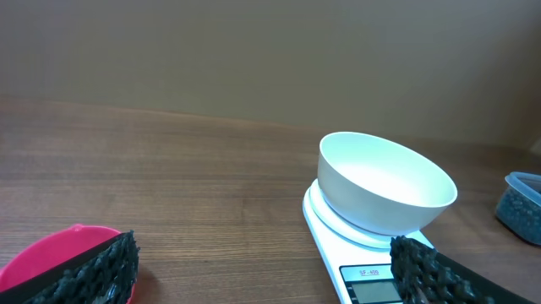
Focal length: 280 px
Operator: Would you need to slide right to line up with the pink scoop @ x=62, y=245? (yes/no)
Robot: no
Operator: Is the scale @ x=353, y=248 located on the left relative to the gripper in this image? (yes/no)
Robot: no
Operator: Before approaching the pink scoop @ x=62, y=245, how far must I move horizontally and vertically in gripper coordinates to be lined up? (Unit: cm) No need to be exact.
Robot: left 18 cm and down 10 cm
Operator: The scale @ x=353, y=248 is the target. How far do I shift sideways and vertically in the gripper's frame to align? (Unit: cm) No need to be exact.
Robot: right 9 cm and down 16 cm
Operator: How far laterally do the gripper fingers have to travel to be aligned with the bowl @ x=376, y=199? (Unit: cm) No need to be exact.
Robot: right 11 cm
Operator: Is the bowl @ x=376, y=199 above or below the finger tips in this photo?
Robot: above
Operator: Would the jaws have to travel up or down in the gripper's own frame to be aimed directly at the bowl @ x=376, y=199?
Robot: down
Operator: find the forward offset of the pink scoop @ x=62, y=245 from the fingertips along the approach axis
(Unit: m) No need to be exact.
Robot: 0.10 m
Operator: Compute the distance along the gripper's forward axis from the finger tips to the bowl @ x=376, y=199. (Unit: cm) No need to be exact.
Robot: 15 cm
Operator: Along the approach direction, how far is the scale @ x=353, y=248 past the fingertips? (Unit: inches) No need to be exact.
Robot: 6 in
